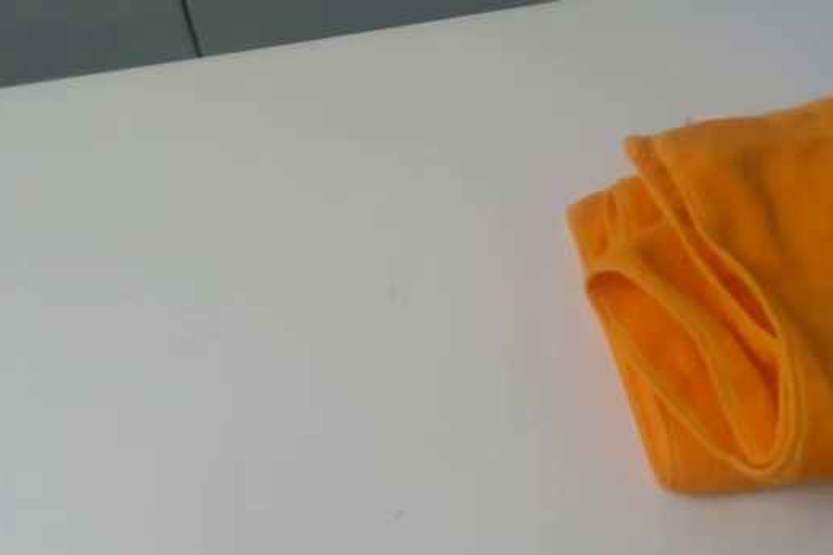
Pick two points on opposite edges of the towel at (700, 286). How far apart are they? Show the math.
True size ≈ 18.5 cm
Edge pixels: (700, 123), (700, 492)
Size in pixels = 492 - 123 = 369 px
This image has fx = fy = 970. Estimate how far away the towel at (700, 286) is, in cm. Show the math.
Depth = focal length × true size / size in pixels = 970 × 18.5 / 369 = 48.6 cm
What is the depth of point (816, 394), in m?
0.403
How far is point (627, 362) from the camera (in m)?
0.485
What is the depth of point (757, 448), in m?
0.420
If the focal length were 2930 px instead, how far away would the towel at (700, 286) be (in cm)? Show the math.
Depth = focal length × true size / size in pixels = 2930 × 18.5 / 369 = 146.9 cm
